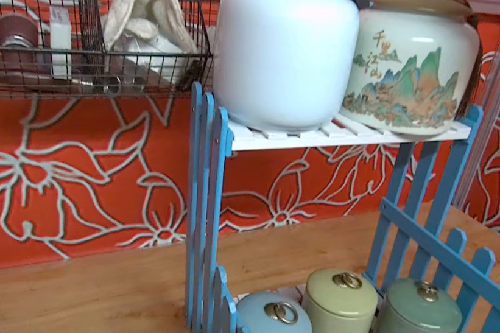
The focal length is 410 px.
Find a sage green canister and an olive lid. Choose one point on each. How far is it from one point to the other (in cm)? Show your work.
Sage green canister: pixel (419, 321), depth ≈ 43.7 cm
Olive lid: pixel (341, 291), depth ≈ 45.1 cm
Difference across the image ≈ 8.3 cm
Depth difference = 45.1 − 43.7 = 1.4 cm
Distance = √(difference across the image² + depth difference²) = √(8.3² + 1.4²) = 8.4 cm
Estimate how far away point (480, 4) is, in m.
0.754
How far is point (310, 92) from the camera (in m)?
0.335
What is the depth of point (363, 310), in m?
0.440
